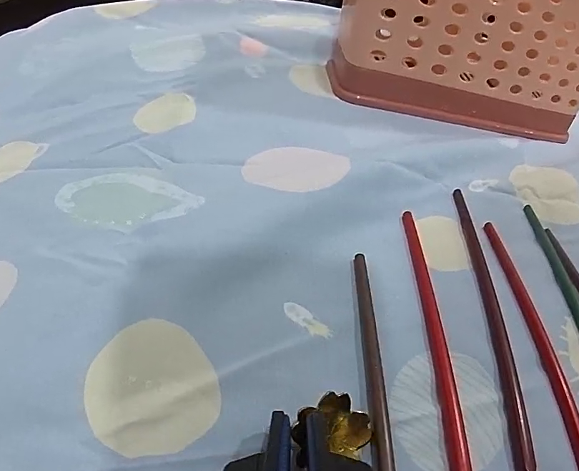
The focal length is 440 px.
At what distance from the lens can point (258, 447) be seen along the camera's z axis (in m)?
0.121

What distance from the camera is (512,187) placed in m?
0.225

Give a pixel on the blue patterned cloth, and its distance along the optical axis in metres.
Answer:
[83, 188], 0.189 metres

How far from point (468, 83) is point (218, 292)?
205 millimetres

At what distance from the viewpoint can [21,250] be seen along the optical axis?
163 mm

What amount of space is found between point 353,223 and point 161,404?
109 millimetres

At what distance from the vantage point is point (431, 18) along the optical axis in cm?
22.4

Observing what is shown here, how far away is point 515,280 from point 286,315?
4.14 inches

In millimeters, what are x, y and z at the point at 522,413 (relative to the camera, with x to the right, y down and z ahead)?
(86, 62, 134)

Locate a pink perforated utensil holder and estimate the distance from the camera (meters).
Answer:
[468,9], 0.216 meters

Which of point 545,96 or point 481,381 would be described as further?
point 545,96

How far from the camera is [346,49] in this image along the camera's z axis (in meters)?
0.254

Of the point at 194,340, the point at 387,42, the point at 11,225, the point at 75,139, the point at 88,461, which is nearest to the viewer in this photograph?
the point at 88,461

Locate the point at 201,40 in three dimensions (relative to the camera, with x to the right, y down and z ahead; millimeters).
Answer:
(-60, -138, 283)

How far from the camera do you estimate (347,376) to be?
141 mm

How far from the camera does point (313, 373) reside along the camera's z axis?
14.1cm

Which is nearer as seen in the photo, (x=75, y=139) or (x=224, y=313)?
(x=224, y=313)

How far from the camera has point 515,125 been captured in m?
0.272

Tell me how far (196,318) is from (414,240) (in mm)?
97
